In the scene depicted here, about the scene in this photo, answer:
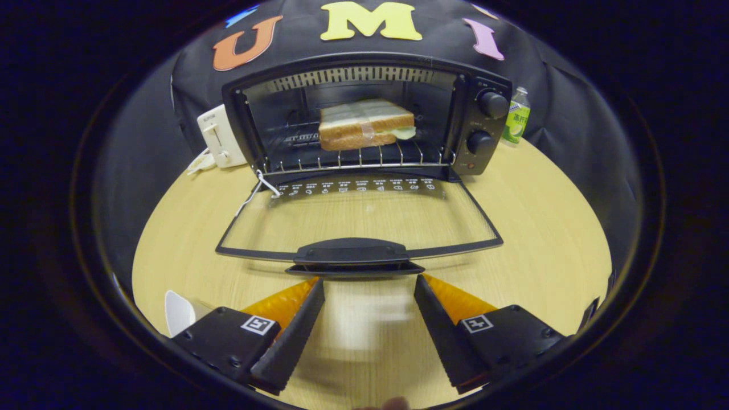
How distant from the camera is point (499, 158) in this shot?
311 millimetres

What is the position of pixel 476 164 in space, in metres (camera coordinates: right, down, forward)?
(0.145, -0.067, 0.212)

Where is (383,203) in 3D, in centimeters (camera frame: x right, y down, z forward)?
(1.6, -0.6, 22.2)

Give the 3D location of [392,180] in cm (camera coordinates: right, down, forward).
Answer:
(2.9, -4.1, 23.3)

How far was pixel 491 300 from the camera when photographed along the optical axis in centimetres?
12.9

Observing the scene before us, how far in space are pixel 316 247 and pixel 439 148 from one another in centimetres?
19.6

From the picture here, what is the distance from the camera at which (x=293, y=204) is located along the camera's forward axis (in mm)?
222

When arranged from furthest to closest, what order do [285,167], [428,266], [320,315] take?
[285,167] > [428,266] > [320,315]

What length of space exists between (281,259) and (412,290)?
4.71 inches

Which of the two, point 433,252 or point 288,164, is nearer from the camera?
point 433,252

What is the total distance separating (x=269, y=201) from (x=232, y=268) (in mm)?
117

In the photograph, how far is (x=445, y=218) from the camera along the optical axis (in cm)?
20.2

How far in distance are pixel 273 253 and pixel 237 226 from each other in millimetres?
99

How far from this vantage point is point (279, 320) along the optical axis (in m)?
0.074

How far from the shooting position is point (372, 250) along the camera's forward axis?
0.142 meters

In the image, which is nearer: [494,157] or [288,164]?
[288,164]

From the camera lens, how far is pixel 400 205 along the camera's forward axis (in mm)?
219

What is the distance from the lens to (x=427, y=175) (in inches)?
8.80

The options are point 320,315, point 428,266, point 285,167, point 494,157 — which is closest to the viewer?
point 320,315

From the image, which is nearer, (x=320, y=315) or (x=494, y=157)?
(x=320, y=315)

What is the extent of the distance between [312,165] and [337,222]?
0.292ft

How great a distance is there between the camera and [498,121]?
154mm

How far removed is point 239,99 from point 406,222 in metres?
0.259
